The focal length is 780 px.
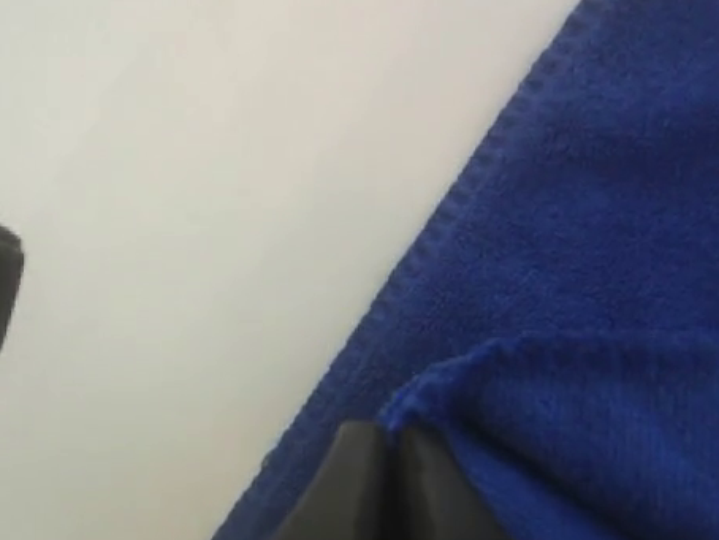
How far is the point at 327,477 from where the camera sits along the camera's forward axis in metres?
0.10

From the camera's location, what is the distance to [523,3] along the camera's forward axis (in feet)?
0.52

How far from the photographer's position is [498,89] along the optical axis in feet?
0.51

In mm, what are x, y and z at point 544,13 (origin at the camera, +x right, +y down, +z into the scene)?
(37, -51, 155)

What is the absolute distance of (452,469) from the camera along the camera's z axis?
0.325ft

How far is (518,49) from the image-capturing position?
0.16 m

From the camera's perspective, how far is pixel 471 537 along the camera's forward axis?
8.3 cm

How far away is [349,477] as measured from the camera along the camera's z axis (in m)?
0.10

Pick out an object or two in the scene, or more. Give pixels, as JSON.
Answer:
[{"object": "towel", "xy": [673, 246]}]

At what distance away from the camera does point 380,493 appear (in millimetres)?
96

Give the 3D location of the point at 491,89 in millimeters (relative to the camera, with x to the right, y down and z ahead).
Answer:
(27, -36, 157)
